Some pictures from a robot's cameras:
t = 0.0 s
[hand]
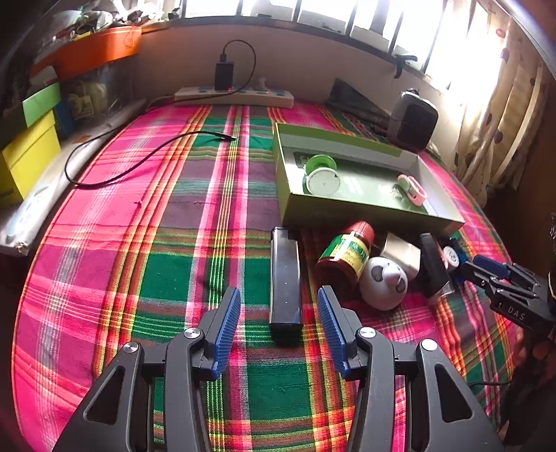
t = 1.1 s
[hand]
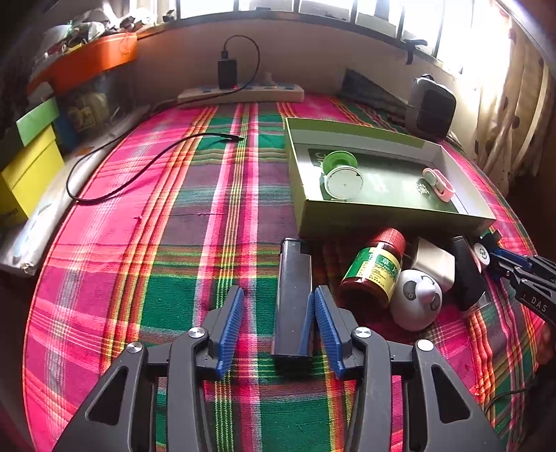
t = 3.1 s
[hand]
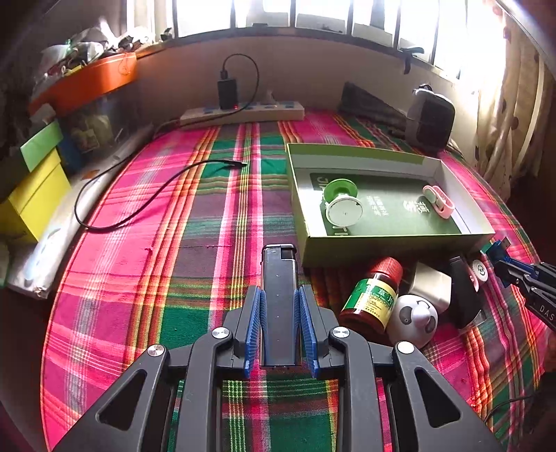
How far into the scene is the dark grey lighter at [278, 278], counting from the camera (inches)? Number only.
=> 5.0
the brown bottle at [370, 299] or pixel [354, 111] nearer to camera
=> brown bottle at [370, 299]
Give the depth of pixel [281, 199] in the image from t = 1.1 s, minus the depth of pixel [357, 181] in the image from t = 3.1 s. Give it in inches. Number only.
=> -2.4
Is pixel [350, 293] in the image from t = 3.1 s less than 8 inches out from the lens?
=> Yes.
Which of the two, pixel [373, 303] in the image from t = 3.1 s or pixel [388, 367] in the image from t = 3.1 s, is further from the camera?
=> pixel [373, 303] in the image from t = 3.1 s
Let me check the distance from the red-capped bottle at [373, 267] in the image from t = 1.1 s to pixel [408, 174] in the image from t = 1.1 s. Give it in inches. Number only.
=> 7.5
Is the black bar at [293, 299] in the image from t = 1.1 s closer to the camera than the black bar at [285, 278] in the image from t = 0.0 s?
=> Yes.
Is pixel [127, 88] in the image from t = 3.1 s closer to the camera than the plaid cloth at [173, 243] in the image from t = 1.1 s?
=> No.
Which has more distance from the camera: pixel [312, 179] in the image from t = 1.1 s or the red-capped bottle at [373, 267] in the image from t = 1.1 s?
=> pixel [312, 179] in the image from t = 1.1 s
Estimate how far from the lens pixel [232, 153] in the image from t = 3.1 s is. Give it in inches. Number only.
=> 11.3
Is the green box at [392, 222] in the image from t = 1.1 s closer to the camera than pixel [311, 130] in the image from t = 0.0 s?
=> Yes.
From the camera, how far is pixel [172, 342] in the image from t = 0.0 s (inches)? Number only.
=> 2.7
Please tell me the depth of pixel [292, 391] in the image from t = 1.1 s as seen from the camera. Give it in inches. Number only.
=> 3.7
